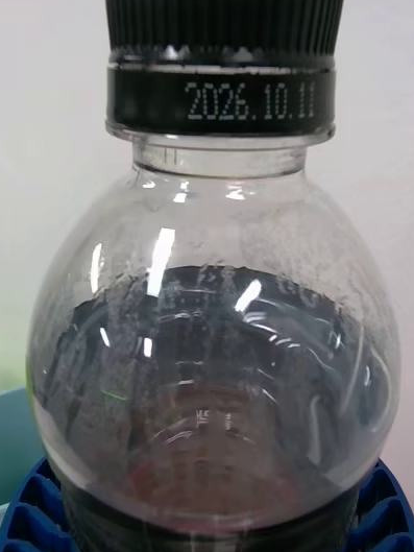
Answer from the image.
### is the point at (25, 434) closer than 90 centimetres to the camera
Yes

### Could you estimate how far the point at (76, 39) is from the camera?
About 30.6 centimetres

### Please tell me whether the point at (399, 28) or the point at (99, 44) is farther from the camera.
The point at (99, 44)

### Guess how far the point at (58, 212) is from the lens.
About 36.7 centimetres

### What is the depth value of the point at (32, 71)?
About 33.6 centimetres

